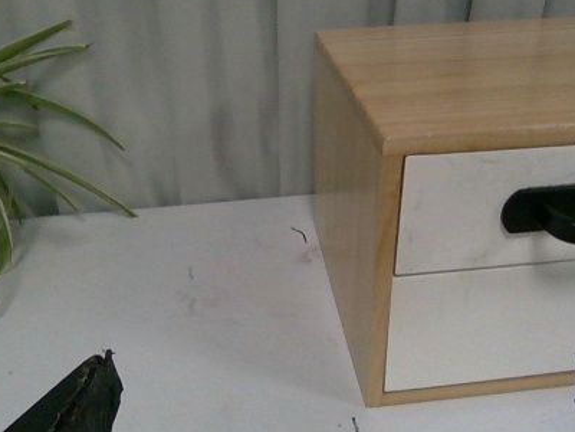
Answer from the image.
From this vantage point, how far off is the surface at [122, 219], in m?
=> Looks like 0.651 meters.
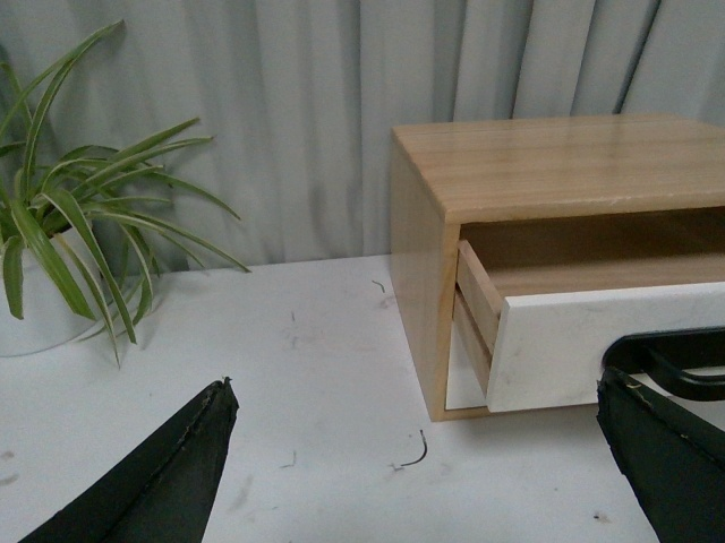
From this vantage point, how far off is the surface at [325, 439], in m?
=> Looks like 0.404 meters.
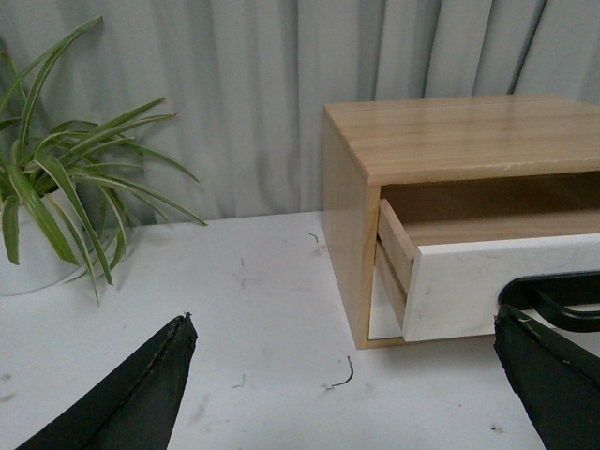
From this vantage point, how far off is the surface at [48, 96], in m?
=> Looks like 0.527 meters.
